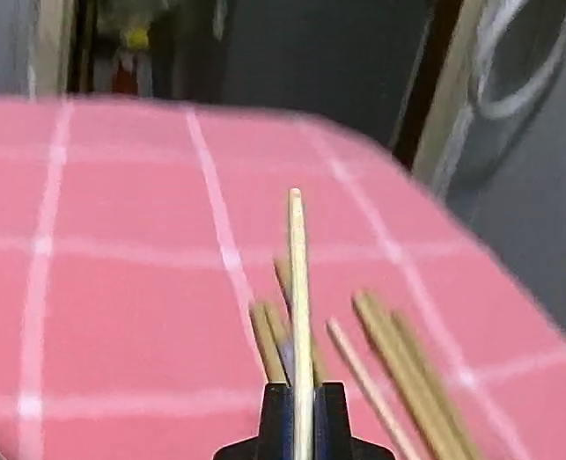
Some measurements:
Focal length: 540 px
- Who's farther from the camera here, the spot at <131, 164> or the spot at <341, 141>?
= spot at <341, 141>
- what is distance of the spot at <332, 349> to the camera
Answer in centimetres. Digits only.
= 26.4
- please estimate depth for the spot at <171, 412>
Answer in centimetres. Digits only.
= 21.1
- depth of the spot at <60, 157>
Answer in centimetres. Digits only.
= 34.7
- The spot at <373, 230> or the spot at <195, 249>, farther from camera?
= spot at <373, 230>
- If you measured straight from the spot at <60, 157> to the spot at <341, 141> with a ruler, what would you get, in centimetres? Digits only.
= 25.8
